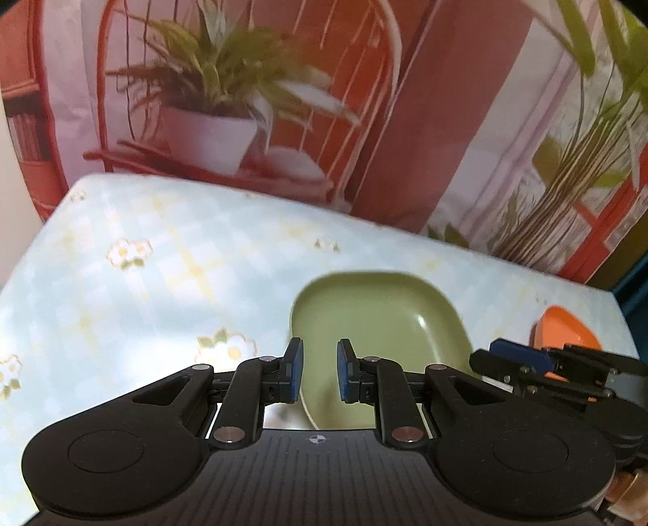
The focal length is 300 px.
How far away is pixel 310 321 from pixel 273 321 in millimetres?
32

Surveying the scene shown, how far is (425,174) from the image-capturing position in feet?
1.186

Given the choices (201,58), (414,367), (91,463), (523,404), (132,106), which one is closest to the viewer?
(91,463)

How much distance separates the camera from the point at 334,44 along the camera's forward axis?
24.7 centimetres

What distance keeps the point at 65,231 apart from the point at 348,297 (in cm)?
30.1

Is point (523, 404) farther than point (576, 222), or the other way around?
point (576, 222)

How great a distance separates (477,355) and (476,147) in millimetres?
255

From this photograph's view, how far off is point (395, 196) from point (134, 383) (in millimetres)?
369

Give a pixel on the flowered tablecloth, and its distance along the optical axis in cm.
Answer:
[162,283], 23.4 cm

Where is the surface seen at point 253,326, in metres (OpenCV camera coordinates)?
(-0.050, 0.042, 0.231)

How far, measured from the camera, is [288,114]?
12.48 inches

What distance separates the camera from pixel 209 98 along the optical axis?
302 mm

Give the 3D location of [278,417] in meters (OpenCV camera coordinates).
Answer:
(-0.027, 0.099, 0.191)

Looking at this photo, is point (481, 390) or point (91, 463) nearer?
point (91, 463)

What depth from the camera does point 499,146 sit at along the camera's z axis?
304 mm

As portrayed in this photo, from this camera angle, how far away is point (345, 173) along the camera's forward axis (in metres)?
0.379

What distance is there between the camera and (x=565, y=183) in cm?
30.9

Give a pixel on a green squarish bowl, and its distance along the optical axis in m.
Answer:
(381, 320), 0.246 m

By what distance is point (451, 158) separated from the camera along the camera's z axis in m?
0.334
